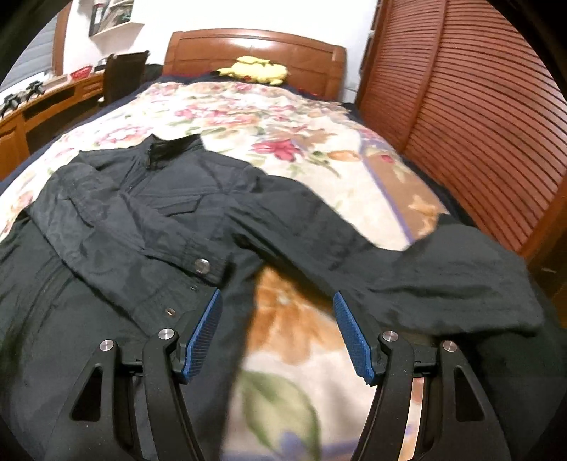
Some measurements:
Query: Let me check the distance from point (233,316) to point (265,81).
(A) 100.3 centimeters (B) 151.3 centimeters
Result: (B) 151.3 centimeters
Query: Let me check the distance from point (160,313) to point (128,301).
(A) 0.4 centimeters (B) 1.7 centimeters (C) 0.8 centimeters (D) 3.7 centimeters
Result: (D) 3.7 centimeters
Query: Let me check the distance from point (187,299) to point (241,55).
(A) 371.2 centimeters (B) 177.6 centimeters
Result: (B) 177.6 centimeters
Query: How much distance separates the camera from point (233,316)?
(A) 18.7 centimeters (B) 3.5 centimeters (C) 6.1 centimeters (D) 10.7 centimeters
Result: (A) 18.7 centimeters
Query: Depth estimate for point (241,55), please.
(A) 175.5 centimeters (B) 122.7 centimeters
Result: (B) 122.7 centimeters
